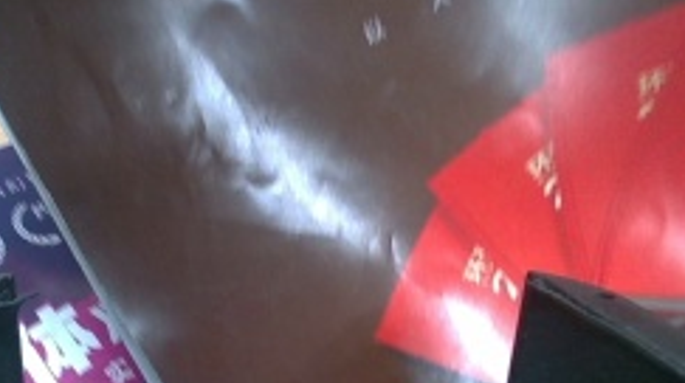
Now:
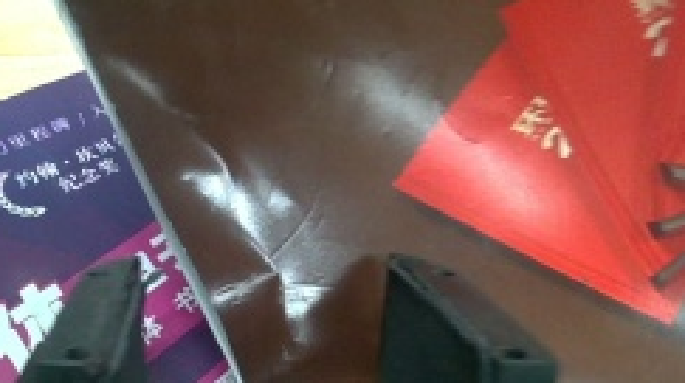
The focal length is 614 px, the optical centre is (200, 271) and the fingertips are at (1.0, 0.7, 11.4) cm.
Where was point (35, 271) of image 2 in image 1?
[49, 294]
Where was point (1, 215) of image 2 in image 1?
[19, 244]
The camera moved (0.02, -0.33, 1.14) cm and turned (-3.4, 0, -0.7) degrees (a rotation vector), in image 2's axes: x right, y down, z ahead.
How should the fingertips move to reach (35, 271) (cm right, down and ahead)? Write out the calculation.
In image 1: (49, 294)
Lens distortion: small
Without the rotation = (49, 294) rotated by (3.4, 0, 0.7) degrees = (49, 256)
Shift in y = 256 - 271 = -15 px
Pixels from centre = 256 - 271 = -15 px
Depth = (focal length × move down - pixels from centre × move ahead) / shift = (614 × (-0.33) - (-15) × 1.14) / (-15) = (-202.62 - (-17.1)) / (-15) = -185.52 / (-15) = 12.4 cm
Right of the camera = (x - centre x) × depth / focal length = (35 - 200) × 12.4 / 614 = -3.3 cm
Down from the camera = (y - centre y) × depth / focal length = (271 - 271) × 12.4 / 614 = 0.0 cm
Offset = (right, down, depth) - fingertips = (-3.3, 0.0, 12.4) - (1.0, 0.7, 11.4) = (-4.3, -0.7, 1.0) cm
If I closed now, would that point be between the fingertips? maybe
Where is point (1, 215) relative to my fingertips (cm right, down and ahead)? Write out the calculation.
In image 1: (19, 244)
Lens distortion: small
Without the rotation = (19, 244) rotated by (3.4, 0, 0.7) degrees = (19, 205)
Shift in x = 19 - 1 = 18 px
Pixels from centre = 19 - 200 = -181 px
Depth = (focal length × move right - pixels from centre × move ahead) / shift = (614 × 0.02 - (-181) × 1.14) / 18 = (12.28 - (-206.34)) / 18 = 218.62 / 18 = 12.1 cm
Right of the camera = (x - centre x) × depth / focal length = (1 - 200) × 12.1 / 614 = -3.9 cm
Down from the camera = (y - centre y) × depth / focal length = (215 - 271) × 12.1 / 614 = -1.1 cm
Offset = (right, down, depth) - fingertips = (-3.9, -1.1, 12.1) - (1.0, 0.7, 11.4) = (-4.9, -1.8, 0.7) cm
If I closed now, would that point be between the fingertips? maybe
